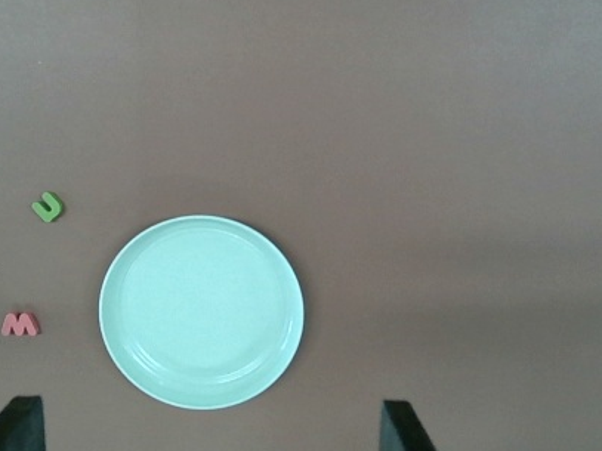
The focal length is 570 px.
depth reading for the spot at pixel column 413, row 133 (cm) = 55.5
the spot at pixel column 540, row 192 camera depth (cm) = 57.4
depth reading for the spot at pixel column 52, row 361 (cm) = 57.8
the spot at pixel column 426, row 19 camera range (cm) = 53.4
3D dist the spot at pixel column 413, row 133 to the spot at pixel column 339, row 157 (cm) = 7.4
measured distance the spot at pixel column 86, row 0 to the spot at pixel column 52, row 361 (cm) = 36.2
distance from camera to the spot at pixel column 176, row 22 (cm) = 51.9
the spot at pixel column 86, row 0 camera distance (cm) = 50.9
